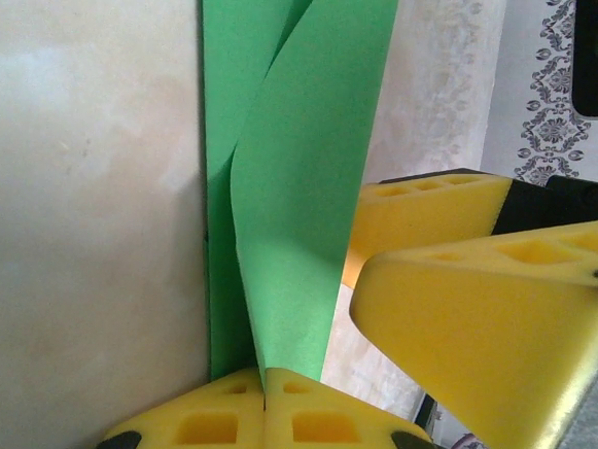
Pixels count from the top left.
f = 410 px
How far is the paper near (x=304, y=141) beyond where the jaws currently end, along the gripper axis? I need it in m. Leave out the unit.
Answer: 0.024
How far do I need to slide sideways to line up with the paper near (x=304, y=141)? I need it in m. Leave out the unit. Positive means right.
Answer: 0.009
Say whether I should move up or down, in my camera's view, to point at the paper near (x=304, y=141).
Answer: up
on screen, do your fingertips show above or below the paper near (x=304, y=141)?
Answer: below
